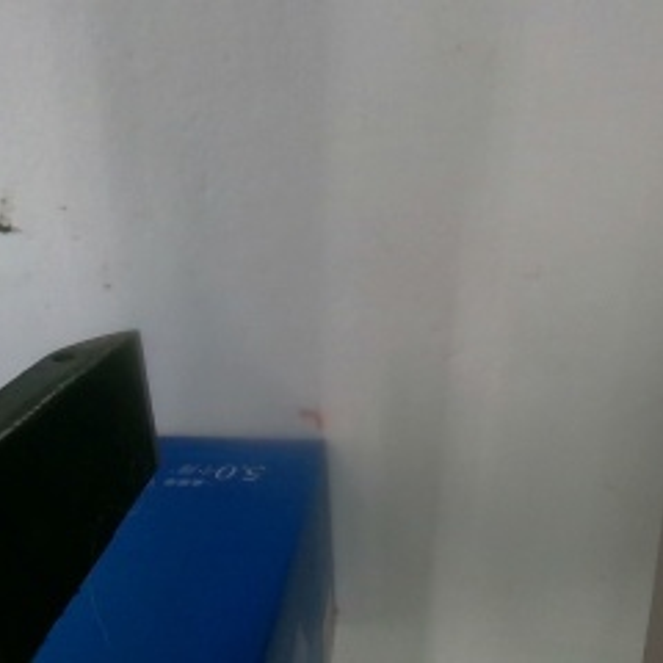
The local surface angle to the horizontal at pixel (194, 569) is 89°.
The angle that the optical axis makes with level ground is 71°.
